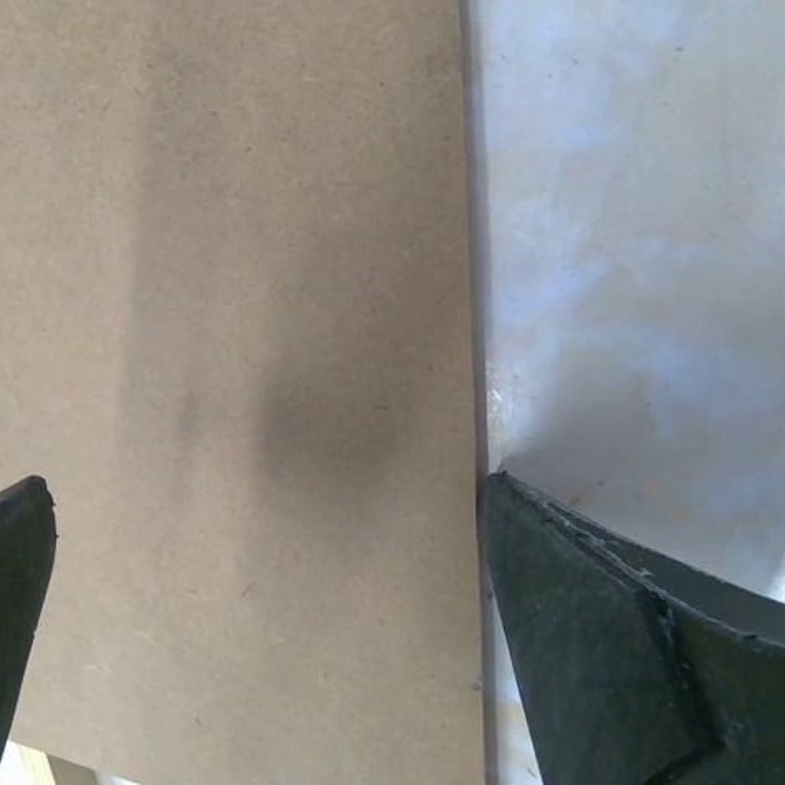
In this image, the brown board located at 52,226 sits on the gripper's left.
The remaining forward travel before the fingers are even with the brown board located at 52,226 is 3.1 in.
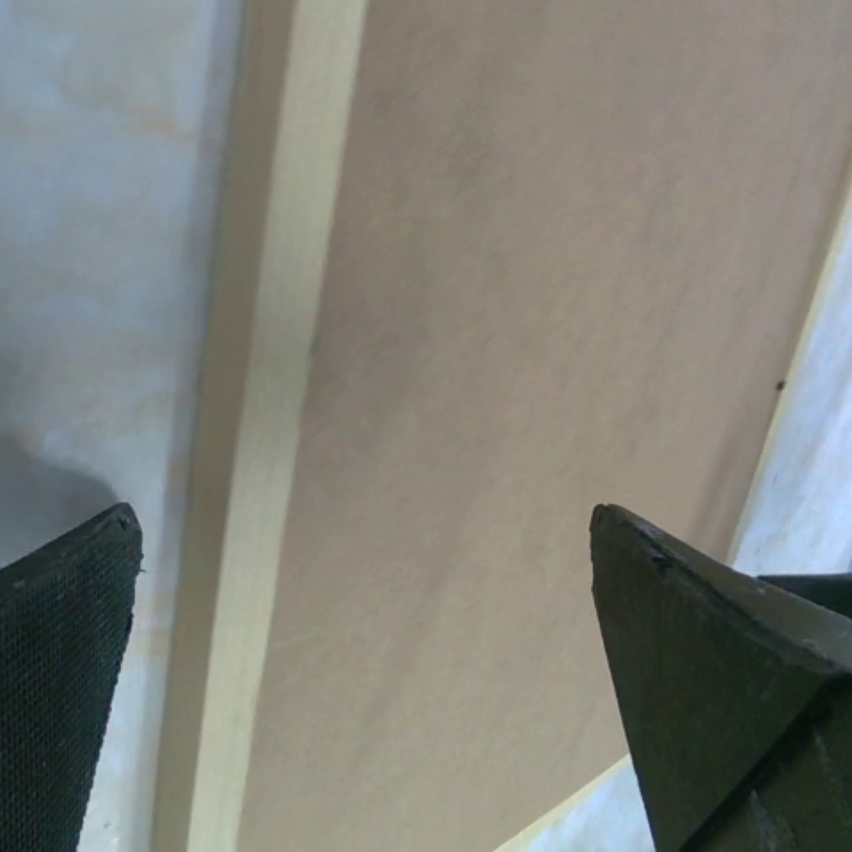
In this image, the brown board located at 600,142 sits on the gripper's right.
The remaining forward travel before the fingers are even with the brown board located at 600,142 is 4.7 in.
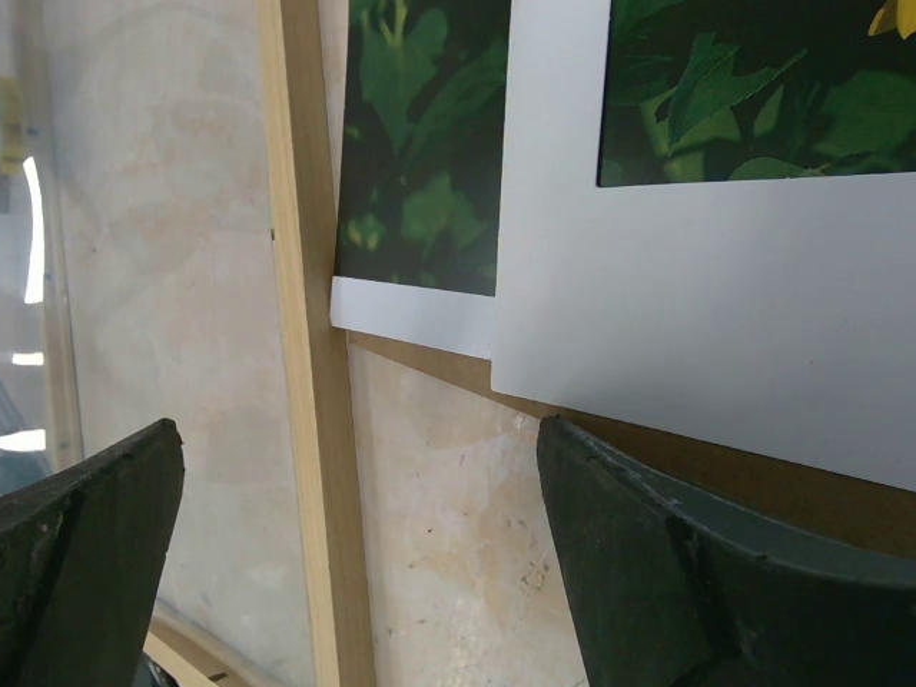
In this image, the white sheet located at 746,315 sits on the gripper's right.
